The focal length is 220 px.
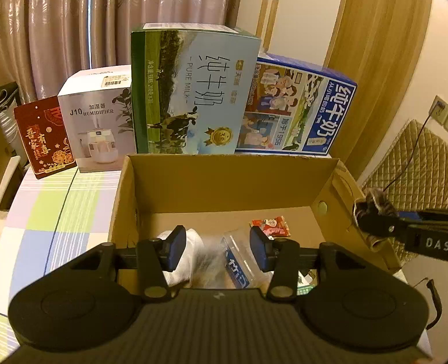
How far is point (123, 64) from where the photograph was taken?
3.314 ft

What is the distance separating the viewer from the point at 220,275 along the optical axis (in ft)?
0.970

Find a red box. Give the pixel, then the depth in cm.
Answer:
(42,136), 29.8 cm

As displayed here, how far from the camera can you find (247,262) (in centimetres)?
26.4

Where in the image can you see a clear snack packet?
(236, 266)

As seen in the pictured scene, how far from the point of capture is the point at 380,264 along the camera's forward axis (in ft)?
0.748

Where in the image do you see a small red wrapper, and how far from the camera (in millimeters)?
[270, 225], 357 millimeters

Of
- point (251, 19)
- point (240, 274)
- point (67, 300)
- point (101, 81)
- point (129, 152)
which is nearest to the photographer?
point (67, 300)

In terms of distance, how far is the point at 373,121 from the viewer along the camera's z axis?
2.237 feet

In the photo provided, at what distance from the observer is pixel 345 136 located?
0.692 m

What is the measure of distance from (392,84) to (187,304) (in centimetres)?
91.2

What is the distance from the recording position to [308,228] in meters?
0.386

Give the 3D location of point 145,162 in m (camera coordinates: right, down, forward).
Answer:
(-0.103, -0.026, 0.269)

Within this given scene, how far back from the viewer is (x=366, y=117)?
65.2 centimetres

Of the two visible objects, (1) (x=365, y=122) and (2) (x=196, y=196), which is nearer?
(2) (x=196, y=196)

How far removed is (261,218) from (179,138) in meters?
0.212

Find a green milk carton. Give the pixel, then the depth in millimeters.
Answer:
(193, 90), 331 millimeters

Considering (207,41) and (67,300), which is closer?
(67,300)

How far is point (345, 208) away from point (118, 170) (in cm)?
43.7

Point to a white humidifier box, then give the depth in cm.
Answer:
[94, 118], 31.2 cm

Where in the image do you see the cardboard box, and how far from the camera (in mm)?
(230,179), 320 mm

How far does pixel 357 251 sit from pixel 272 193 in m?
0.178

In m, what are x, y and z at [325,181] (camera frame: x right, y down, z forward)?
(0.186, -0.001, 0.365)
